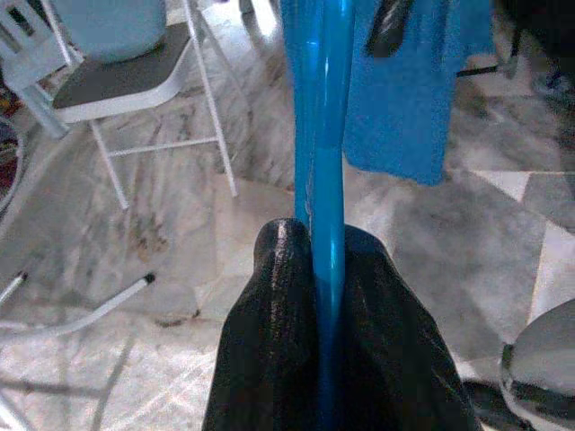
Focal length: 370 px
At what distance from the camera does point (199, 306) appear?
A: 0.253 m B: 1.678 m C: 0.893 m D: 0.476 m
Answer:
C
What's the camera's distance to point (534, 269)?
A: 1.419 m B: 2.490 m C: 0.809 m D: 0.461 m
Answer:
C
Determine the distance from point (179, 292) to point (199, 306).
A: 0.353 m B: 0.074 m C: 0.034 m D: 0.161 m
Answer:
B
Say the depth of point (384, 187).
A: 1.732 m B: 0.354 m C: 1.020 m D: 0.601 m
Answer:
C
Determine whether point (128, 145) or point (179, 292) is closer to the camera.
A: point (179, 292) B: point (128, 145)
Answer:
A
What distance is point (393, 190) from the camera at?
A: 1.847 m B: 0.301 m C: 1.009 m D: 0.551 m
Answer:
C
